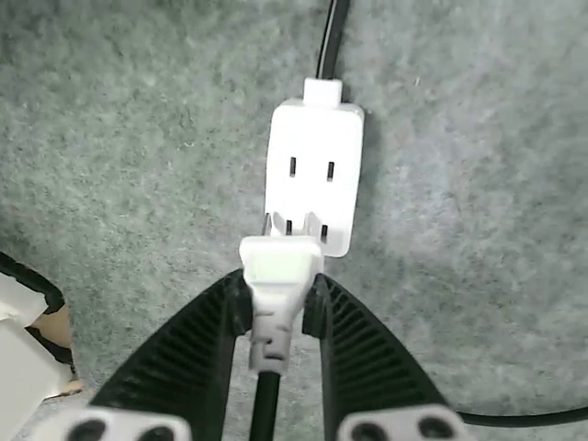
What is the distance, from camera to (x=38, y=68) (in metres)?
0.149

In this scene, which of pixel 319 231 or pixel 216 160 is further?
pixel 216 160

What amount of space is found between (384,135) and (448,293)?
73 millimetres

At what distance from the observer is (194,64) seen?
0.138 meters

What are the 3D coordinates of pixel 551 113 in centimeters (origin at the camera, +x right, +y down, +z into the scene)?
(7.6, -3.3, 12.7)

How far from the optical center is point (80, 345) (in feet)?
0.748

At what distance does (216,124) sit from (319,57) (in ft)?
0.147

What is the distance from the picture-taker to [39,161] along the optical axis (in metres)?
0.170

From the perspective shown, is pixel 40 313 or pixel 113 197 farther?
pixel 40 313

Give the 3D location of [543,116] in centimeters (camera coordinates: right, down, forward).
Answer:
(7.4, -3.2, 12.8)

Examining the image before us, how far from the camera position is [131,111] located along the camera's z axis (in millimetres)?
151

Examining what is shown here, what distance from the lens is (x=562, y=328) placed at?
0.169 m

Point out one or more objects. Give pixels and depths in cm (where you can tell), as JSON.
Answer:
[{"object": "grey tabletop", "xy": [111, 138], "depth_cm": 15.8}, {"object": "held plug", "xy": [280, 270]}, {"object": "mid socket", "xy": [312, 179], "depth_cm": 13.1}]

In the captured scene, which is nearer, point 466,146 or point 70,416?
point 70,416

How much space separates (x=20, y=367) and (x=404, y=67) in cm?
21.1

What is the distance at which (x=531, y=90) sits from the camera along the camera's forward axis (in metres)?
0.125

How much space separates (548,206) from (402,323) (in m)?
0.075

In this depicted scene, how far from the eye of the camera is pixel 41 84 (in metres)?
0.152
